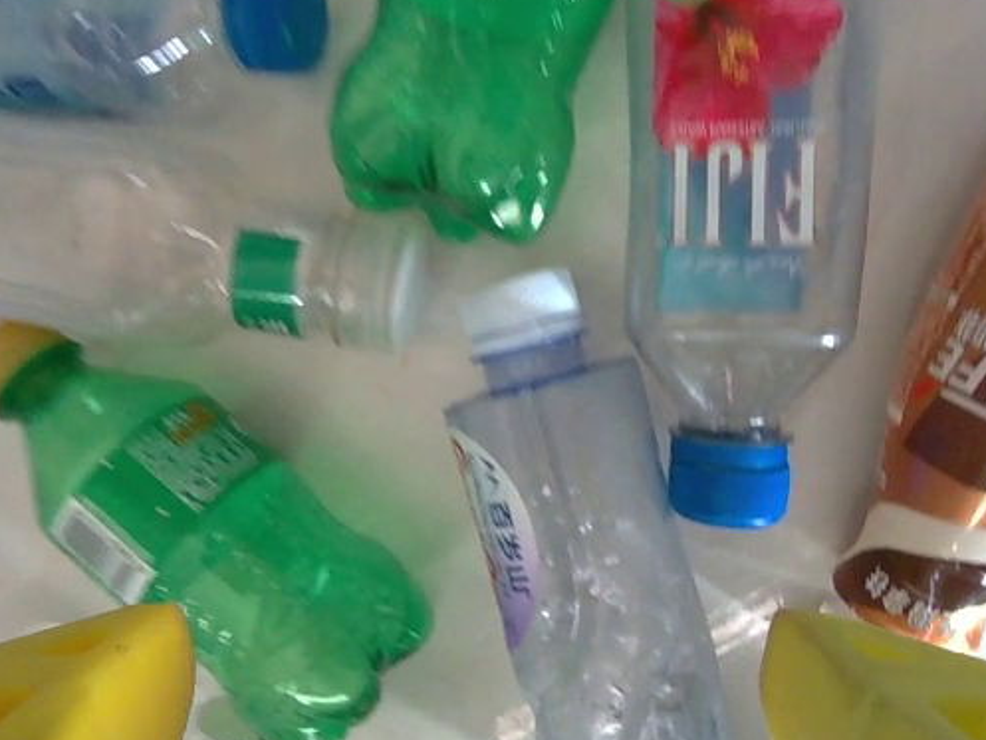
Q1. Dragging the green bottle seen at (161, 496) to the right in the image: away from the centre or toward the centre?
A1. toward the centre

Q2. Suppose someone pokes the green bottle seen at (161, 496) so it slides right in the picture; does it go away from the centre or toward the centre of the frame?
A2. toward the centre

